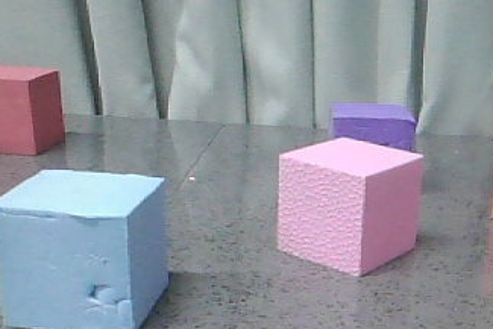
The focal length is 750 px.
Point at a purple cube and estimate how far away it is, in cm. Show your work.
Position in the image: (387, 126)
Endpoints: (331, 120), (414, 128)
Apparent size = sqrt((414 - 331)**2 + (128 - 120)**2) = 83 px
Real size ~ 6.0 cm
Depth = focal length * real size / apparent size = 750 * 6.0 / 83 = 54.2 cm
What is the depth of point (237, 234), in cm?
47.2
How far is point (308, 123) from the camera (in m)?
0.767
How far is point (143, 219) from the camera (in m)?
0.346
